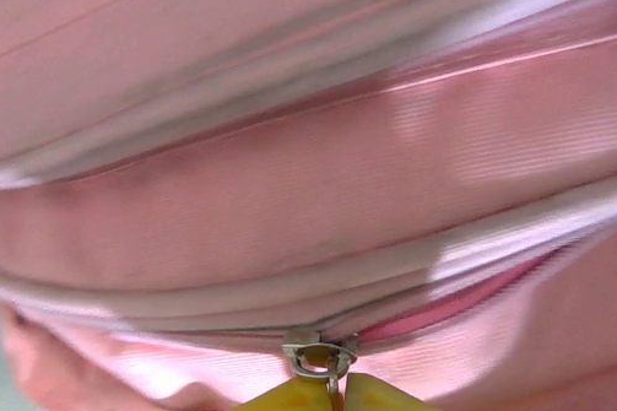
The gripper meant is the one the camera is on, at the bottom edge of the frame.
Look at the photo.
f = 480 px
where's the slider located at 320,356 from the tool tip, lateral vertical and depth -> 0.4 cm to the left, 0.7 cm up and 0.5 cm forward from the fingertips.
